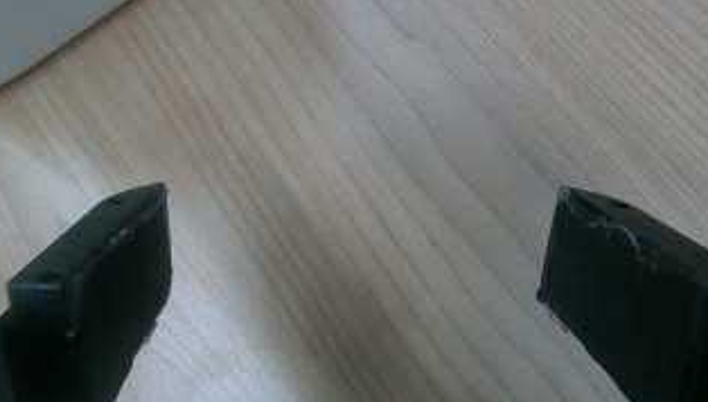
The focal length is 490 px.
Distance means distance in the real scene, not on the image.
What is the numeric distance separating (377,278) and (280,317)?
3.1 cm

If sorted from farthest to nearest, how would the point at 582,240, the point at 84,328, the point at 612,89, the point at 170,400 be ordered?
the point at 612,89
the point at 170,400
the point at 582,240
the point at 84,328

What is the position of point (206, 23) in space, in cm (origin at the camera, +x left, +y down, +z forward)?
(5.1, -6.1, 16.2)

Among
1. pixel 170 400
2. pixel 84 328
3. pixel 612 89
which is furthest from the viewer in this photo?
pixel 612 89

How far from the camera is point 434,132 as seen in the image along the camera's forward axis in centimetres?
15.6

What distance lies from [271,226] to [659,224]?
0.325ft

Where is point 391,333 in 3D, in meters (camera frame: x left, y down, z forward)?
(-0.010, 0.038, 0.144)

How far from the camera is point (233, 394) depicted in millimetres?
139

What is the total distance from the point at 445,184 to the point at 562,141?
0.039m

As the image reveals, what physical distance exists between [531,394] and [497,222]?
4.9cm

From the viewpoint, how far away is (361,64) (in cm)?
16.0

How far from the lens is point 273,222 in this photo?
0.149 meters

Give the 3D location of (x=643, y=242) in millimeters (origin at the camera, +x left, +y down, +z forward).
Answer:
(-43, 6, 78)

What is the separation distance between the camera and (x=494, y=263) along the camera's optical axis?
14.9 cm

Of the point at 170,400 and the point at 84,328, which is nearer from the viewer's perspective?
the point at 84,328

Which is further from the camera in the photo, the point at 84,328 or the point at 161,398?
the point at 161,398

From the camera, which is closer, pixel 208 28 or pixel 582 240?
pixel 582 240

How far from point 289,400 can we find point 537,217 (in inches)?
3.57

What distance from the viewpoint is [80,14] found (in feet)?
0.483

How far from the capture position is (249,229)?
0.149 m

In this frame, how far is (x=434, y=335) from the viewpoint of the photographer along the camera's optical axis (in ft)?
0.474

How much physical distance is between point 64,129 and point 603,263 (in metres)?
0.157

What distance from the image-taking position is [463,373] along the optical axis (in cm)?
14.3
